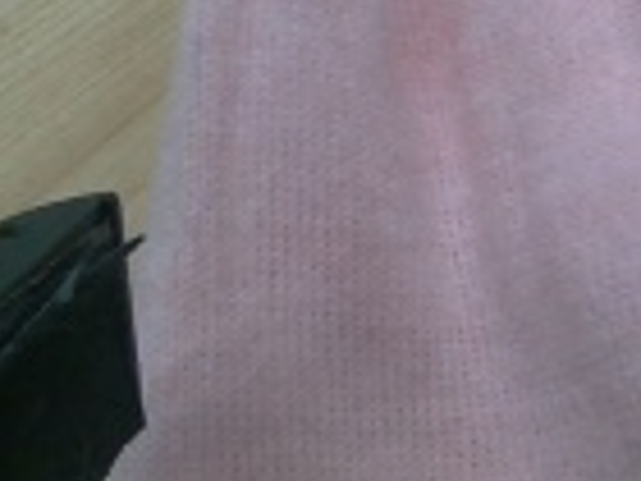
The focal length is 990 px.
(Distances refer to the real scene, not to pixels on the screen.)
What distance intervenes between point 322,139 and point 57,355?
59 mm

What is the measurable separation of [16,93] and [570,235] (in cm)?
10.1

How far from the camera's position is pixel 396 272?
0.13 metres

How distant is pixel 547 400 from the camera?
0.386 feet

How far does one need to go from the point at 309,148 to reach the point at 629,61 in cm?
4.6

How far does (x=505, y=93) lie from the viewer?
14.0cm

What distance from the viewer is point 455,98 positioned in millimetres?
144

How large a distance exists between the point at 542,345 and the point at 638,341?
0.01 meters

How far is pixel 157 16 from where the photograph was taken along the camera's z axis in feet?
0.57

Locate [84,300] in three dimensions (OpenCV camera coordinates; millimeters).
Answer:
(-20, 5, 90)

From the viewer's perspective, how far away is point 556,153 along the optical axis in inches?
5.19

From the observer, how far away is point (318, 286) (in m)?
0.13

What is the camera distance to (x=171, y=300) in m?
0.13

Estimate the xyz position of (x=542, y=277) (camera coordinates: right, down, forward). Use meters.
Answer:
(0.029, 0.005, 0.125)

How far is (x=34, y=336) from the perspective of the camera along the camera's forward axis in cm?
8.2

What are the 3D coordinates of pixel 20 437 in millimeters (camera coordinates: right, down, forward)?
(-23, 15, 81)
